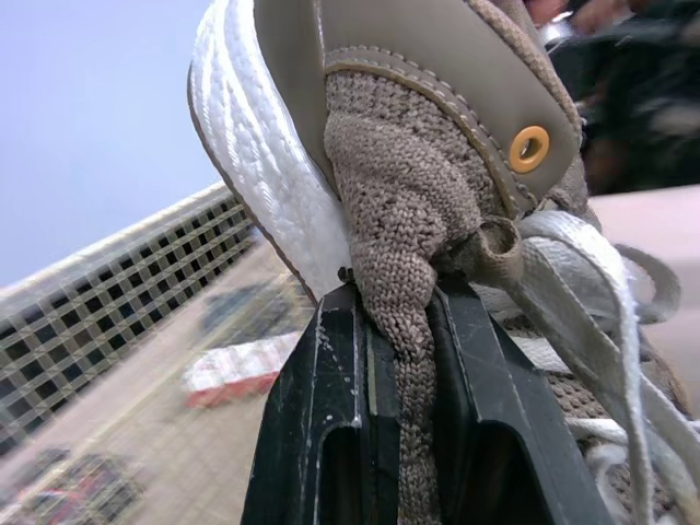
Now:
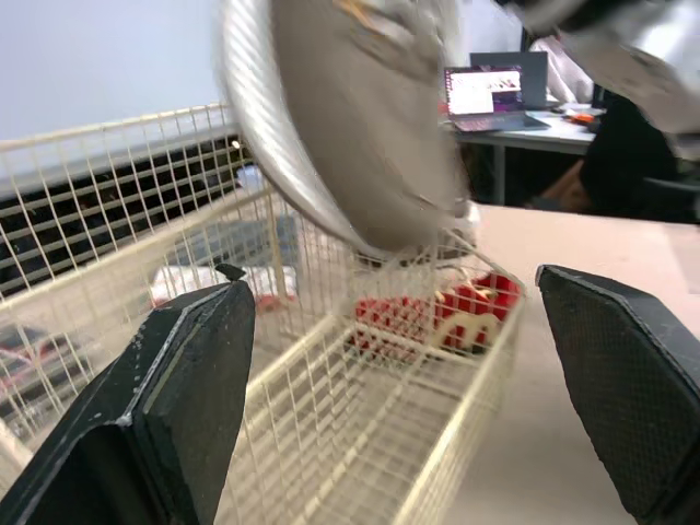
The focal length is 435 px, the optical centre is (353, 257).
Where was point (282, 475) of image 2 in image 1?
out of view
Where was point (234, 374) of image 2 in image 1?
on the gripper
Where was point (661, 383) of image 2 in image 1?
on the gripper
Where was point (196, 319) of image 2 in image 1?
on the gripper
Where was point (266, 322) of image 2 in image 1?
hidden
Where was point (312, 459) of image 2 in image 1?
out of view
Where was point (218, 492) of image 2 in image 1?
on the gripper
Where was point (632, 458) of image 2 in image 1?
on the gripper
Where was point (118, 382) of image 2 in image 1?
on the gripper
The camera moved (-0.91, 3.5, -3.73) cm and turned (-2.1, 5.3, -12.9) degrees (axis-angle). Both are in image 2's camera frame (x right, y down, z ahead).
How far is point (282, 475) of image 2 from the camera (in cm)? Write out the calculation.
Match in image 1: out of view, so can't triangulate
Depth ≈ 28.8 cm
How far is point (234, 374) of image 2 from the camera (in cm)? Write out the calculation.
Match in image 1: it moves with the camera, so can't triangulate
Depth ≈ 8.5 cm
